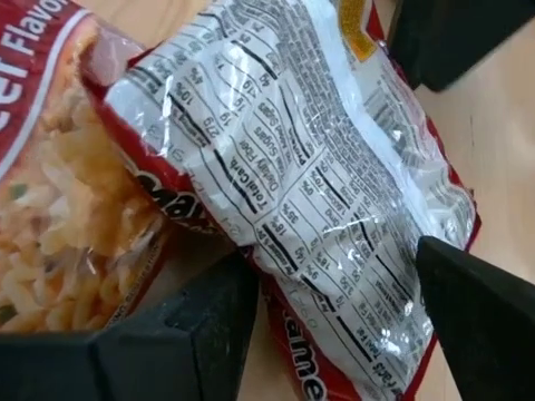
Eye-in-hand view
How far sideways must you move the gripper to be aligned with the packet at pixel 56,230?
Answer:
Left 5.8 centimeters
